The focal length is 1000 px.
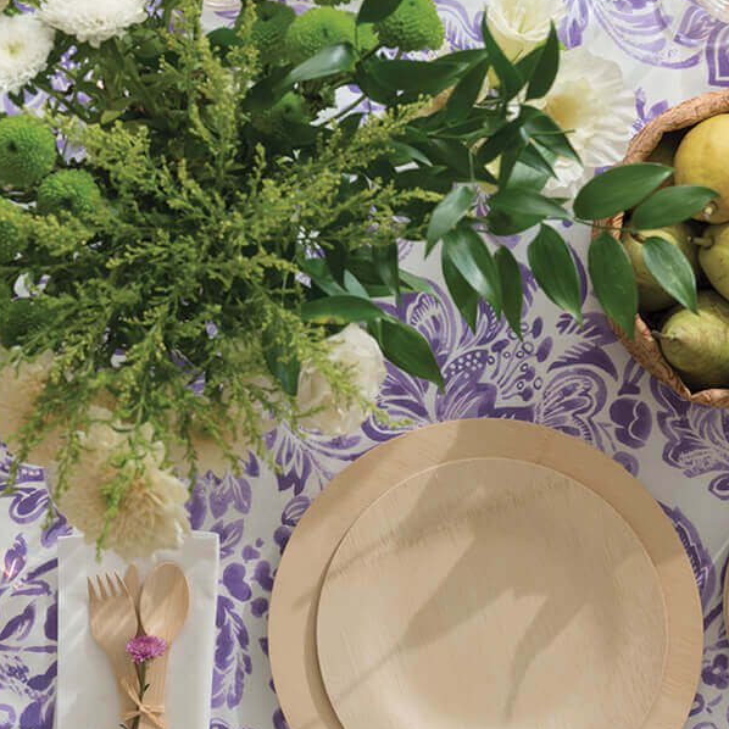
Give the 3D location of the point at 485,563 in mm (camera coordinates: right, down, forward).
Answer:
(112, 183, 940)

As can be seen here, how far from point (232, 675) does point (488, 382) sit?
1.20 ft

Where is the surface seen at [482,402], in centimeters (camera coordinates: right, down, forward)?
(11, 4, 96)

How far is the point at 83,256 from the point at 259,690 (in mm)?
538

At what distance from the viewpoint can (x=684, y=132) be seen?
838mm

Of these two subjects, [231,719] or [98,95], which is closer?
[98,95]

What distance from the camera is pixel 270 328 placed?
0.59 metres

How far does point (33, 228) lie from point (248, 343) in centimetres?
14

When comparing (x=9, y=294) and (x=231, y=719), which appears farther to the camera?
(x=231, y=719)

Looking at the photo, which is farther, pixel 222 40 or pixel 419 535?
pixel 419 535

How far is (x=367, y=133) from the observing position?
1.79 feet

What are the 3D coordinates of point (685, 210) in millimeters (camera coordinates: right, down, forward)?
(209, -100, 637)

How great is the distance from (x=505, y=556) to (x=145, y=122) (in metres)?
0.53

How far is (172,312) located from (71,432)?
0.09 meters

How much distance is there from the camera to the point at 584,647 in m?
0.94

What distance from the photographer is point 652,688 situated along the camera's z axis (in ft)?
3.05

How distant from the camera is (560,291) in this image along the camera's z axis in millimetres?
649

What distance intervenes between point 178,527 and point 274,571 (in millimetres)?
377

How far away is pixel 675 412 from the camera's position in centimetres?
96

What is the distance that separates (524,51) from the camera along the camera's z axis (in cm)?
66

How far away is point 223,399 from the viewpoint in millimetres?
665
